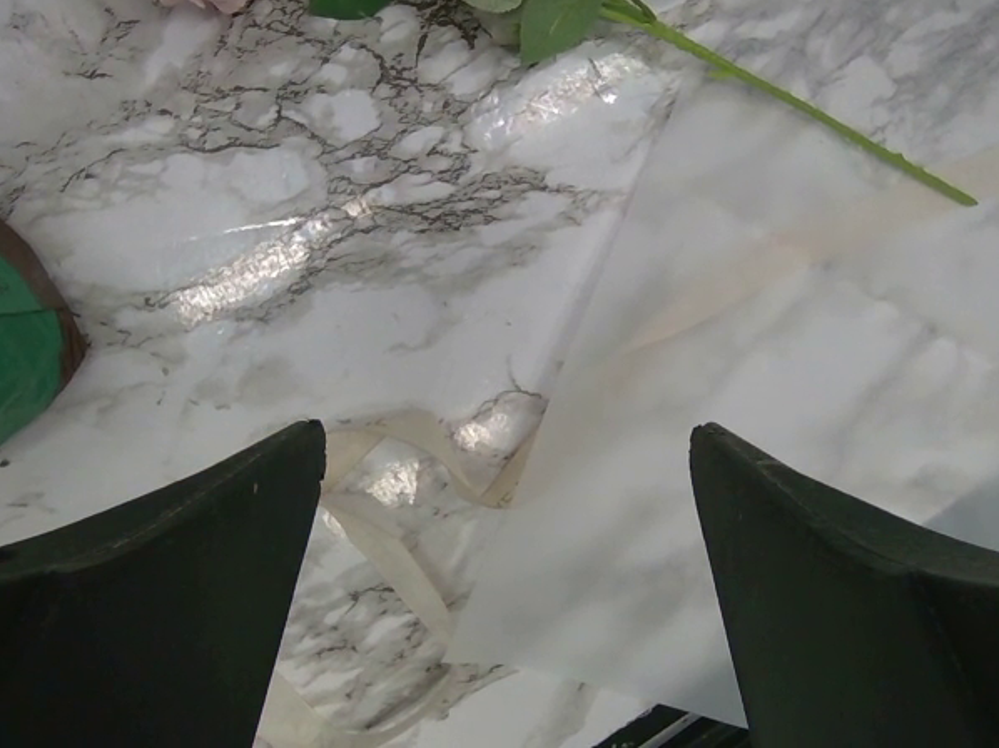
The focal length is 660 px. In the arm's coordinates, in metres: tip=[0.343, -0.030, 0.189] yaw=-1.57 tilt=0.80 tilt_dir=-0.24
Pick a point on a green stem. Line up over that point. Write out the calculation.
Green stem: pixel (655, 29)
Spot straight below the gripper: (436, 357)
Error right in the image ≈ 0.104 m
Error up in the image ≈ 0.154 m
Image right, in the arm's axes = (cos(yaw), sin(yaw)) = (cos(-1.57), sin(-1.57)) = (0.001, -1.000)
Image up, in the arm's axes = (-sin(yaw), cos(yaw)) = (1.000, 0.001)
Move = error right * image right + error up * image up = 0.104 * (0.001, -1.000) + 0.154 * (1.000, 0.001) = (0.154, -0.104) m
Target = tip + move = (0.343, -0.030) + (0.154, -0.104) = (0.497, -0.134) m
Distance to move = sqrt(0.154^2 + (-0.104)^2) = 0.186 m
Lined up before the move (within 0.02 m)? 0.186 >= 0.02, so no
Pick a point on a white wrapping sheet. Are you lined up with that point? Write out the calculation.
White wrapping sheet: pixel (792, 298)
Spot straight below the gripper: (436, 357)
Error right in the image ≈ 0.194 m
Error up in the image ≈ 0.026 m
Image right, in the arm's axes = (cos(yaw), sin(yaw)) = (cos(-1.57), sin(-1.57)) = (0.001, -1.000)
Image up, in the arm's axes = (-sin(yaw), cos(yaw)) = (1.000, 0.001)
Move = error right * image right + error up * image up = 0.194 * (0.001, -1.000) + 0.026 * (1.000, 0.001) = (0.026, -0.194) m
Target = tip + move = (0.343, -0.030) + (0.026, -0.194) = (0.369, -0.224) m
Distance to move = sqrt(0.026^2 + (-0.194)^2) = 0.196 m
Lined up (within 0.02 m)? 0.196 >= 0.02, so no
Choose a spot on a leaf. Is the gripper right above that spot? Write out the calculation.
Leaf: pixel (563, 9)
Spot straight below the gripper: (436, 357)
Error right in the image ≈ 0.051 m
Error up in the image ≈ 0.147 m
Image right, in the arm's axes = (cos(yaw), sin(yaw)) = (cos(-1.57), sin(-1.57)) = (0.001, -1.000)
Image up, in the arm's axes = (-sin(yaw), cos(yaw)) = (1.000, 0.001)
Move = error right * image right + error up * image up = 0.051 * (0.001, -1.000) + 0.147 * (1.000, 0.001) = (0.147, -0.051) m
Target = tip + move = (0.343, -0.030) + (0.147, -0.051) = (0.490, -0.081) m
Distance to move = sqrt(0.147^2 + (-0.051)^2) = 0.156 m
Lined up (within 0.02 m)? 0.156 >= 0.02, so no
